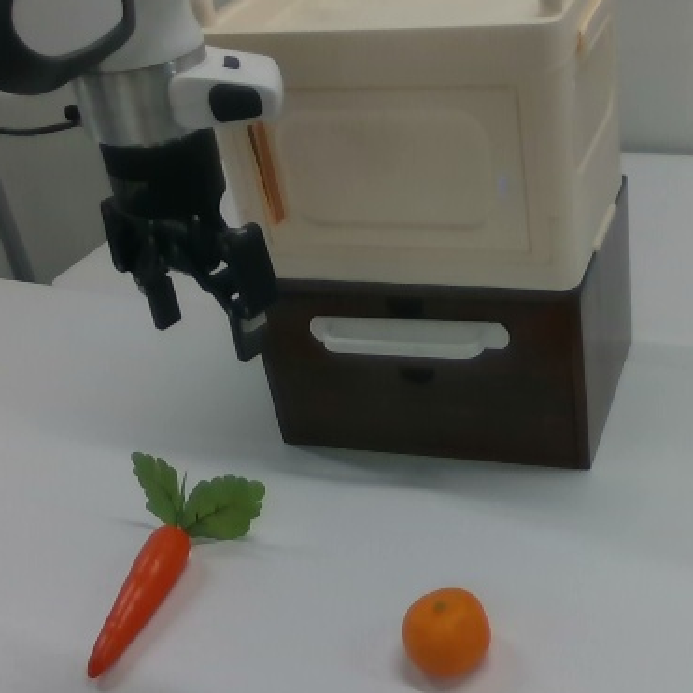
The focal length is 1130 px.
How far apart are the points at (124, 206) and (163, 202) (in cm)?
3.2
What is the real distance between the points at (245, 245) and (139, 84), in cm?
12.2
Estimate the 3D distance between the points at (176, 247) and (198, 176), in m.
0.055
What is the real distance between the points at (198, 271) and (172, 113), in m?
0.114
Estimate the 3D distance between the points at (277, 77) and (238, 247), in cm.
11.3
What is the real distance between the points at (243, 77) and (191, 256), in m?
0.131
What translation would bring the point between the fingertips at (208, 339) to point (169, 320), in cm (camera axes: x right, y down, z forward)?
-3.4, -1.5, 2.2
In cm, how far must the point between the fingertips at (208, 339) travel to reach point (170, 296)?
4.9
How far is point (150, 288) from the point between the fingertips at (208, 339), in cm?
5.7
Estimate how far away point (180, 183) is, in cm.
74.2
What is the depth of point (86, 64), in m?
0.650
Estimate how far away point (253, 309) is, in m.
0.769
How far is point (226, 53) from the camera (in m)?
0.748
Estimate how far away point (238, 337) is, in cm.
80.0
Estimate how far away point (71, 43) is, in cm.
62.4
